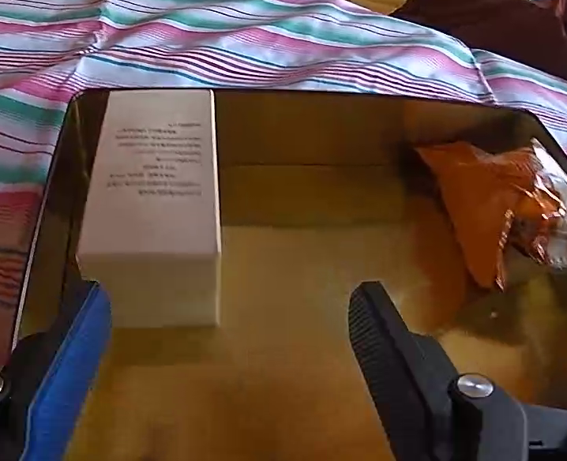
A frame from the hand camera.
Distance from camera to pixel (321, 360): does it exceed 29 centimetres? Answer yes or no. No
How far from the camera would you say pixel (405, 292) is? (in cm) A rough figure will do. 24 centimetres
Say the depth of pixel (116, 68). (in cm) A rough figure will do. 29 centimetres
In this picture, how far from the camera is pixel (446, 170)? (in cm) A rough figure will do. 25 centimetres
